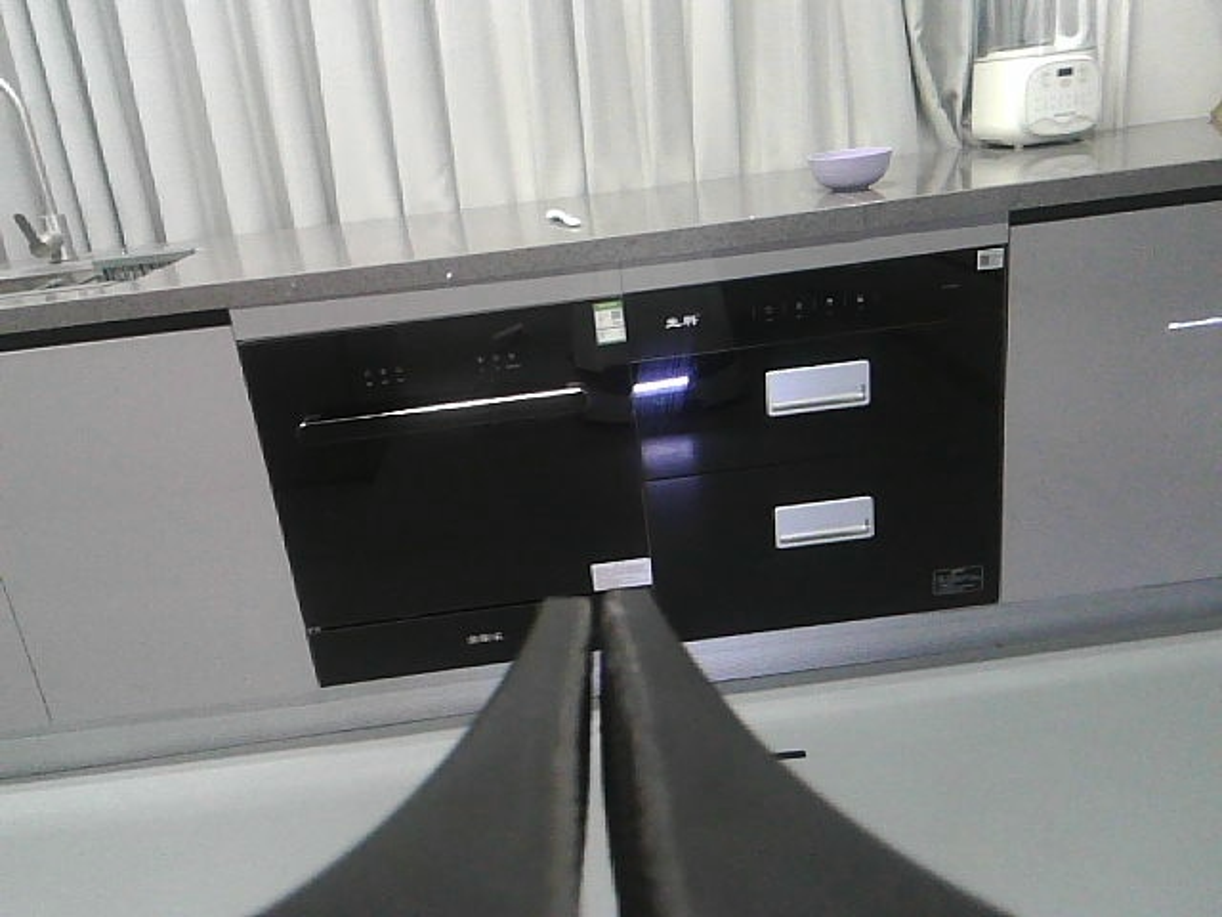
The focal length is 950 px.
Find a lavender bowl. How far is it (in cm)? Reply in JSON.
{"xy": [848, 169], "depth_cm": 149.4}
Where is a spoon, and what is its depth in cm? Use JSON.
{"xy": [564, 218], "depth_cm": 159.9}
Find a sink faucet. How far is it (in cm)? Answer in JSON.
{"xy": [54, 239], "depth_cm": 182.8}
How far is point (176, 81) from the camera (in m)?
1.940
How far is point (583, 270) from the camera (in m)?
1.418
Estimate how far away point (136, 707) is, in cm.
162.3
